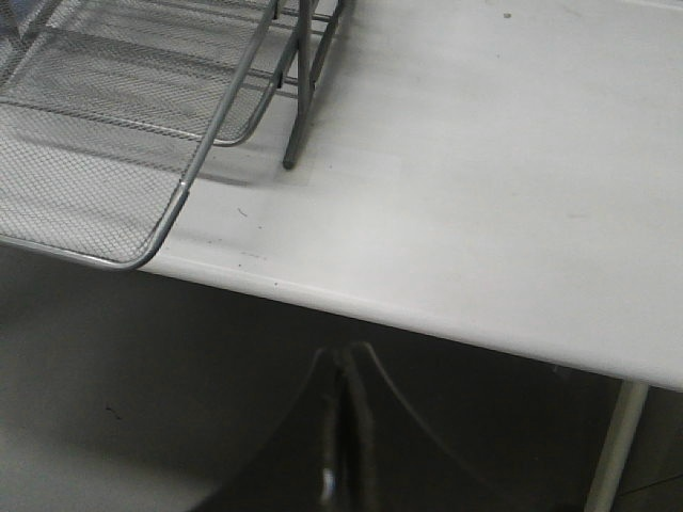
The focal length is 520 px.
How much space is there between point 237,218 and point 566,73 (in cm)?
36.5

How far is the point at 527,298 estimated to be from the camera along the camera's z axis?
1.299 feet

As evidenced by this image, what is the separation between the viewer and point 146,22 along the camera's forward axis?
0.54 m

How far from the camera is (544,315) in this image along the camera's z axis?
0.39 meters

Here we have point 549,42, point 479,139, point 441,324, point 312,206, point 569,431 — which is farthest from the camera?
point 569,431

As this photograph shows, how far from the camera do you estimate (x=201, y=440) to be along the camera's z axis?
3.487 feet

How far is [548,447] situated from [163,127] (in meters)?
0.91

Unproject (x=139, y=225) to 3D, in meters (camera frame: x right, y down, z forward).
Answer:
(-0.157, -0.014, 0.417)

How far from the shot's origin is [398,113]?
498mm

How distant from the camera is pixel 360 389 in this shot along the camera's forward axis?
91 millimetres

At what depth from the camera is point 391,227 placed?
42.6cm

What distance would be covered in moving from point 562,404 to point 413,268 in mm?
778

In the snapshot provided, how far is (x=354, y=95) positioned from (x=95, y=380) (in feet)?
3.02

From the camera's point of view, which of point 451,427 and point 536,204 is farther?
point 451,427

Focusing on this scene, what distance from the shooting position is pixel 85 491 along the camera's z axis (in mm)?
1011

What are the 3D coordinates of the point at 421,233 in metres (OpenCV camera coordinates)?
(0.067, -0.009, 0.424)

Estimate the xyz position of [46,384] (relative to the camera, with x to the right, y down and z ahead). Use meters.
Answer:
(-0.617, 0.298, 1.121)

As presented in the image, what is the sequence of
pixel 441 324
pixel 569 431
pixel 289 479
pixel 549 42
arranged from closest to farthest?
1. pixel 289 479
2. pixel 441 324
3. pixel 549 42
4. pixel 569 431

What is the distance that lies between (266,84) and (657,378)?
36.7cm

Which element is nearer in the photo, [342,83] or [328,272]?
[328,272]

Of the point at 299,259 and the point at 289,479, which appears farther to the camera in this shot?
the point at 299,259

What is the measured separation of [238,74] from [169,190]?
13.3cm

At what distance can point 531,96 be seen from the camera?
516 mm
